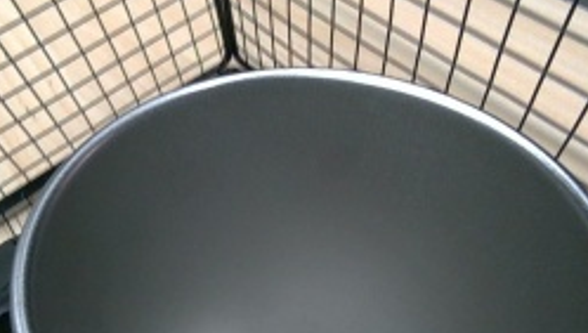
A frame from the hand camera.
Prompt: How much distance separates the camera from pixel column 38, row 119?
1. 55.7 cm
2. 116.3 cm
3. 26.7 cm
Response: 3

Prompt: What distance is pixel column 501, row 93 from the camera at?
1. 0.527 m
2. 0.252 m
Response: 2

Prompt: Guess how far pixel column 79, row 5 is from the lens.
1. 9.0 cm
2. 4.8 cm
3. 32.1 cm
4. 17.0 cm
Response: 3

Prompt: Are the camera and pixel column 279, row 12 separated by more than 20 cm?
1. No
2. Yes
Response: 2

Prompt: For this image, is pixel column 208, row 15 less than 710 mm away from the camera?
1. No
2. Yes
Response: 2

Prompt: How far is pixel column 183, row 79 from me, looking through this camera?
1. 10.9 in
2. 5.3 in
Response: 1

